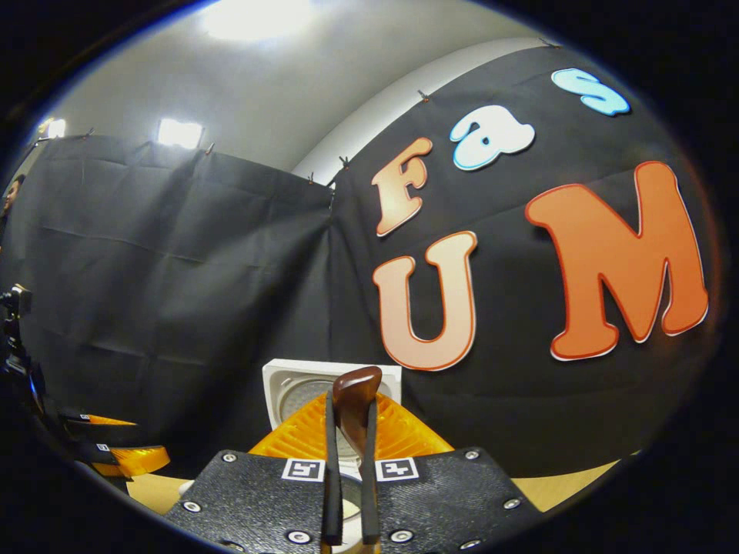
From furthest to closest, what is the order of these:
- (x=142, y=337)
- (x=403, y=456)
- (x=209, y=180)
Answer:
1. (x=209, y=180)
2. (x=142, y=337)
3. (x=403, y=456)

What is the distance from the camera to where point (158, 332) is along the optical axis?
390 millimetres

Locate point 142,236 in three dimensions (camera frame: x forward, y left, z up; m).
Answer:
(0.367, 0.503, 0.109)

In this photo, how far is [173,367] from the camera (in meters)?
0.405

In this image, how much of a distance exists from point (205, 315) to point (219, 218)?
282 millimetres

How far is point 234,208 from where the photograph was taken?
0.571m

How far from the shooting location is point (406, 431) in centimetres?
8.9

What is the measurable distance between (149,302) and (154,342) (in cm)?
10.4

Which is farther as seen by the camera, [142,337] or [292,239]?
[292,239]

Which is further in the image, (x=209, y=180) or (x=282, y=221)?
(x=282, y=221)

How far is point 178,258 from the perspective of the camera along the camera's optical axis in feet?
1.467

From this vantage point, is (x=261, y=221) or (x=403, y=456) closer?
(x=403, y=456)

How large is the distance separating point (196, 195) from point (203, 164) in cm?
11.3

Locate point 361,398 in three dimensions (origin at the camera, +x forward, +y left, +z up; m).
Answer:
(0.111, 0.003, -0.070)

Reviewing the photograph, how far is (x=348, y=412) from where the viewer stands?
10.9 cm

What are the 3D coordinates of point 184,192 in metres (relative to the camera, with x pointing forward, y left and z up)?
(0.453, 0.454, 0.246)

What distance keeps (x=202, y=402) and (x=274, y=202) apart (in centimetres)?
67.8

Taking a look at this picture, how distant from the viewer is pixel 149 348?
1.200 feet

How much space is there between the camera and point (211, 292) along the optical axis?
512mm

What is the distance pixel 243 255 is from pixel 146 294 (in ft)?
0.940

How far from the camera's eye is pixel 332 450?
0.073m

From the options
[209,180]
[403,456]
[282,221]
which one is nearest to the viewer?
[403,456]

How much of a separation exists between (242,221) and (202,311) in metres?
0.292
